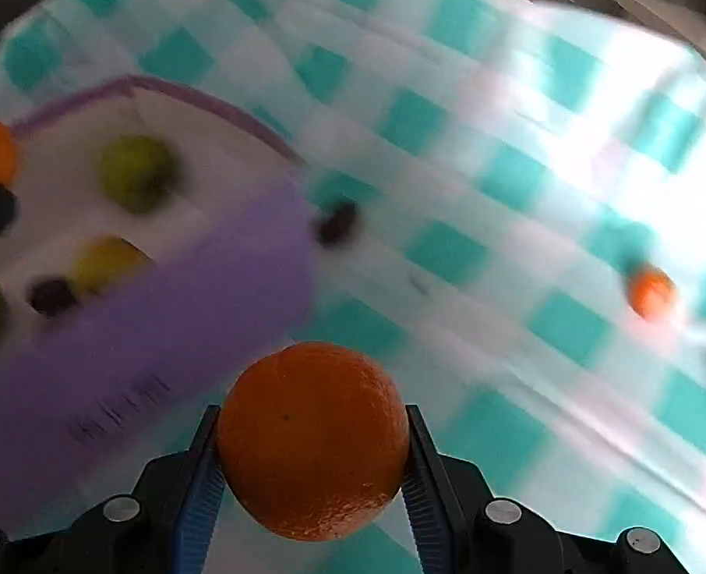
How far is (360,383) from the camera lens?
3.86 inches

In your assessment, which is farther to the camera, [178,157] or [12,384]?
[178,157]

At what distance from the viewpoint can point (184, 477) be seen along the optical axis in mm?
82

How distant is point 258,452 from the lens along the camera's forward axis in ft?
0.296

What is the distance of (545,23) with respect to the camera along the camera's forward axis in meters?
0.347

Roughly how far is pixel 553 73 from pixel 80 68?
0.420 metres

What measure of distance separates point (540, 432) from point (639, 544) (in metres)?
0.215

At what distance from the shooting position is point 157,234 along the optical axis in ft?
1.249

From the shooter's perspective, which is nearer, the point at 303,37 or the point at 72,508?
the point at 72,508

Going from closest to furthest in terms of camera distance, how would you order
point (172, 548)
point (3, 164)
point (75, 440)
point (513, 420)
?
point (172, 548), point (3, 164), point (75, 440), point (513, 420)

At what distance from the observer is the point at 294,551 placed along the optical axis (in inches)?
8.60

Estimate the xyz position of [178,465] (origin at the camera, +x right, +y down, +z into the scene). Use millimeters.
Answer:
(-35, 36, 87)

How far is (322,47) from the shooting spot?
46.1cm

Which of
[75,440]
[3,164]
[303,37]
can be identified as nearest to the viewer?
[3,164]

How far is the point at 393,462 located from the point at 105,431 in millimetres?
197

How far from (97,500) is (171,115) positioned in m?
0.291

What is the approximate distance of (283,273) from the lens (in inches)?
10.60

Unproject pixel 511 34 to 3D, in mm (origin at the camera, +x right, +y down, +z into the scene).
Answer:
(143, -221, 366)

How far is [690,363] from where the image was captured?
0.963ft

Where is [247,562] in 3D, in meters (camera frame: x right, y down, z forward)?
(-0.052, 0.141, 0.213)

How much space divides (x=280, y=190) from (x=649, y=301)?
0.276 metres

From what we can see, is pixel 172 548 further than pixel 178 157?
No

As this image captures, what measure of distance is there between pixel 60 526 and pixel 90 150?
31.2 cm
